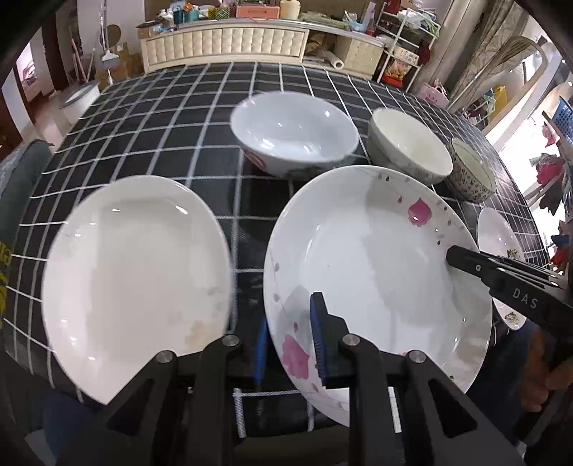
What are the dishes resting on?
A black-and-white checked tablecloth
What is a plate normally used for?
It is used for serving and eating food.
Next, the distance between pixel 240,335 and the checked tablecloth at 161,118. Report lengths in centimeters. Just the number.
30.4
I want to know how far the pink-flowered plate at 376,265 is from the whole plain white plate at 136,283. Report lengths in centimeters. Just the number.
18.4
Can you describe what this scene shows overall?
A black gripper is reaching over a table in a cluttered room. Several pale dishes, some with pink flower decorations, are laid out on the table. Furniture and assorted household items fill the background.
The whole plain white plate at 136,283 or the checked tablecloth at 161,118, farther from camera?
checked tablecloth
